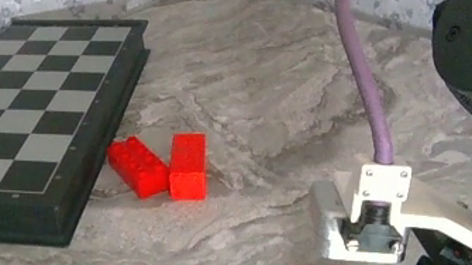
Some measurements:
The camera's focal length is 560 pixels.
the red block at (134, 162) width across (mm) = 35
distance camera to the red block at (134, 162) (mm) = 486
